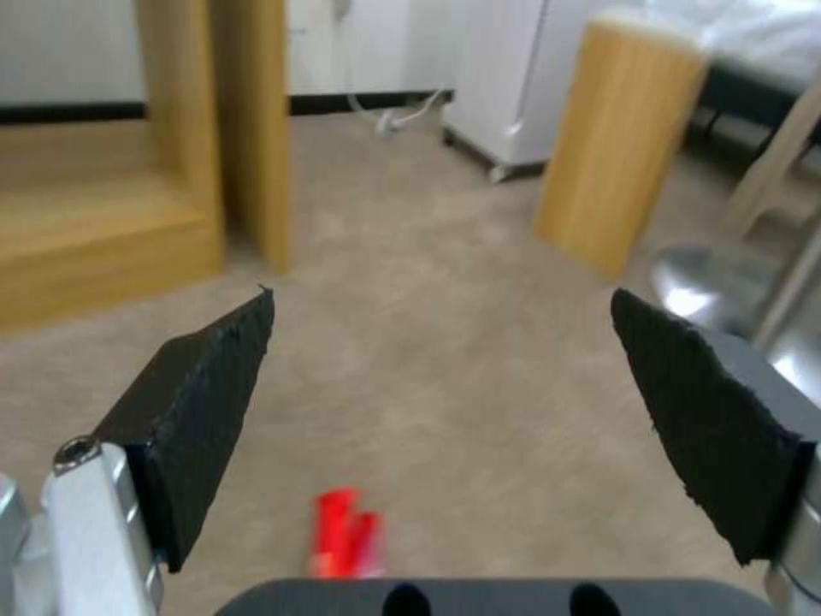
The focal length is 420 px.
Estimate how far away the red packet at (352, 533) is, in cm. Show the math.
Actual span ≈ 6.9 cm
Edge pixels: (315, 532), (379, 534)
Apparent span = sqrt((379 - 315)^2 + (534 - 532)^2) = 64 px
Distance from the camera = focal length * actual span / apparent span = 420 * 6.9 / 64 = 45.3 cm
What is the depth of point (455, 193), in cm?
114.6
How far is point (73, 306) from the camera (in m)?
0.589
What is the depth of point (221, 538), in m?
0.438
